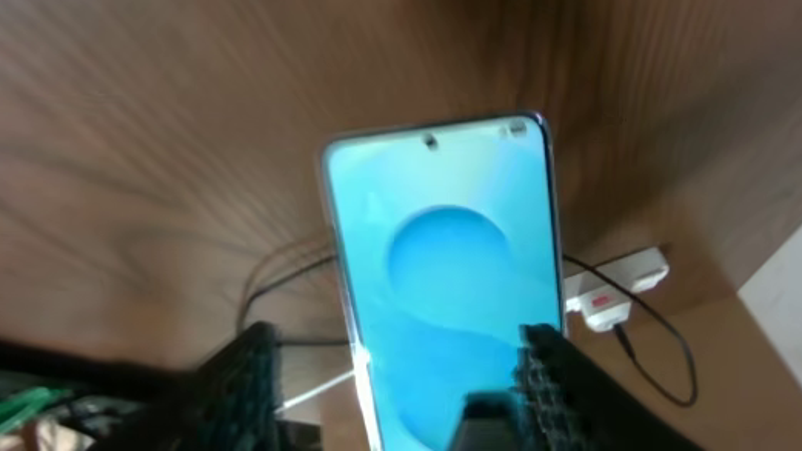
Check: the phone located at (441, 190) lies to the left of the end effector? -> No.
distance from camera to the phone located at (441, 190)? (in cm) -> The phone located at (441, 190) appears at a camera distance of 15.3 centimeters.
